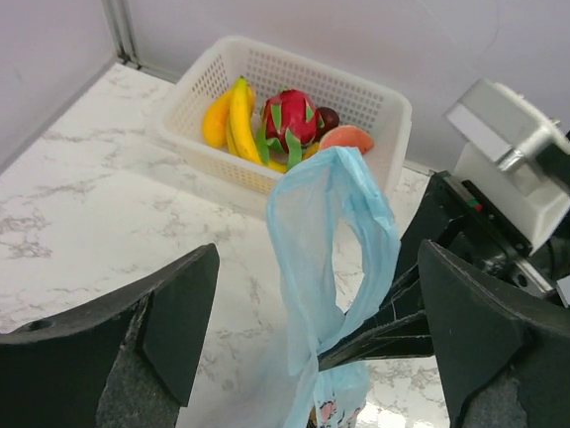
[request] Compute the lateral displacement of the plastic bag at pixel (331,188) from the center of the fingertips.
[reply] Right 6 millimetres
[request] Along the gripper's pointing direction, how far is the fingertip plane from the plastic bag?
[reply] Roughly 30 millimetres
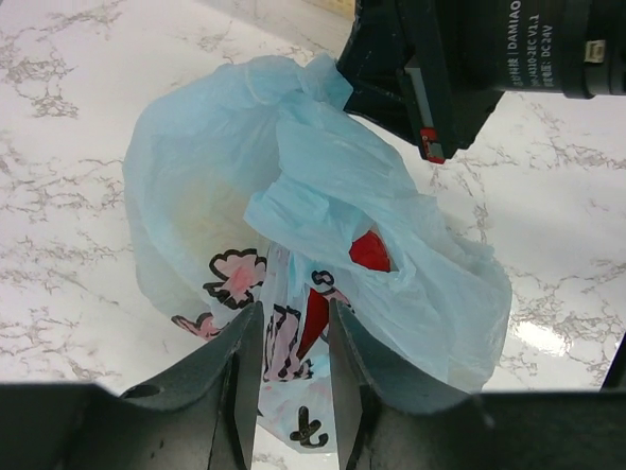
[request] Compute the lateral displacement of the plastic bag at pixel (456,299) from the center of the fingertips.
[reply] Right 78 millimetres
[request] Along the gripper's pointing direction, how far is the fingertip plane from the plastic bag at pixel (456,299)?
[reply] Roughly 30 millimetres
